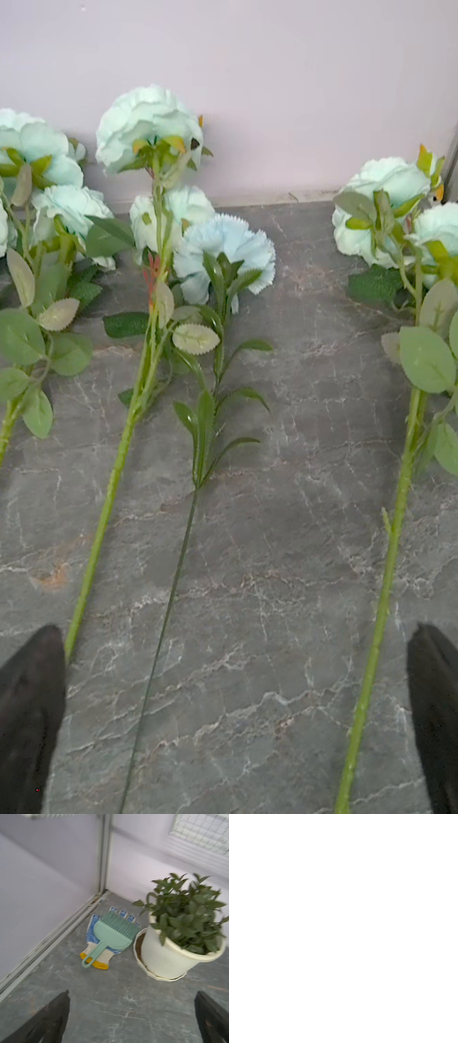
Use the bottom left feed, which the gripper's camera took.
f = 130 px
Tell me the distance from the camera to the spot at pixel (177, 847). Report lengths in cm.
The distance from the camera to the spot at pixel (177, 847) comes out to 36.1 centimeters.
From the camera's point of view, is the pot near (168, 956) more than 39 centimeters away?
nope
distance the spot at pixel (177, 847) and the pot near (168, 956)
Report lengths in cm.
Measured point to point, the spot at pixel (177, 847) and the pot near (168, 956) are 31.2 centimeters apart.
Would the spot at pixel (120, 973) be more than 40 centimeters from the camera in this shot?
nope
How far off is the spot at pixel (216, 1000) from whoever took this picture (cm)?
In camera coordinates, the spot at pixel (216, 1000) has a depth of 30.2 centimeters.
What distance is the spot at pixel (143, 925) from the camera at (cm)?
The spot at pixel (143, 925) sits 43.5 centimeters from the camera.
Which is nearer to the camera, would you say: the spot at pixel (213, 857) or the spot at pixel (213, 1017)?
Between the spot at pixel (213, 857) and the spot at pixel (213, 1017), the lens is nearest to the spot at pixel (213, 1017).
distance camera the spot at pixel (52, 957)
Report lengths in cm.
Looking through the camera, the spot at pixel (52, 957) is about 32.6 centimeters away.
